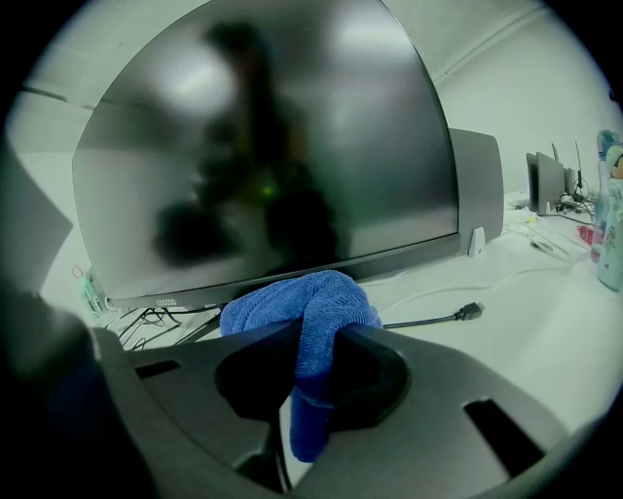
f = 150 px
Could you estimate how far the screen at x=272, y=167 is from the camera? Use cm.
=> 9.0 cm
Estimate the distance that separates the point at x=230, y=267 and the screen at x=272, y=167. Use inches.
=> 3.6 in
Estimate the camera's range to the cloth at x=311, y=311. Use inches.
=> 3.4 in
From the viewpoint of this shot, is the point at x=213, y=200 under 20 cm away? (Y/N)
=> Y
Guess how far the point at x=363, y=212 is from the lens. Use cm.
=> 10.7 cm
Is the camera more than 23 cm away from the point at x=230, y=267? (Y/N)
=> N
